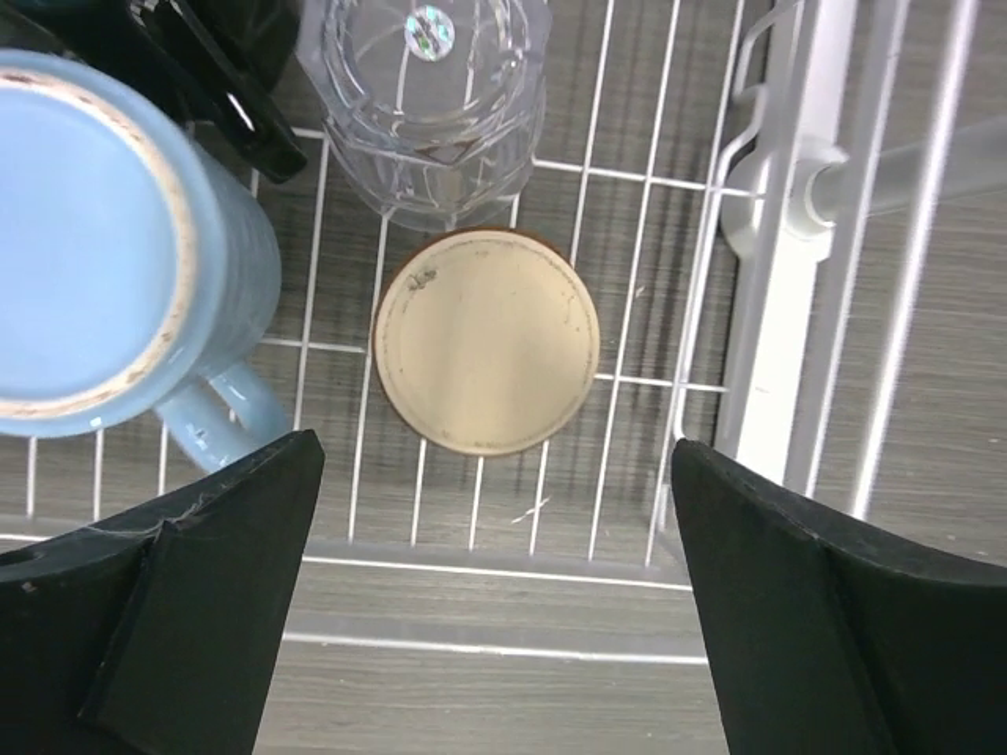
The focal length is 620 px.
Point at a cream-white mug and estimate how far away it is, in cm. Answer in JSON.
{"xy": [485, 342], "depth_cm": 17.3}
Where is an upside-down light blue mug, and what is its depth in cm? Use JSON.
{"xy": [95, 236], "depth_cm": 16.2}
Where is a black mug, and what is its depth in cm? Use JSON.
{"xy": [205, 63], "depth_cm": 17.6}
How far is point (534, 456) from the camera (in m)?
0.312
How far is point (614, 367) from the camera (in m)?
0.309
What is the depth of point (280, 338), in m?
0.294
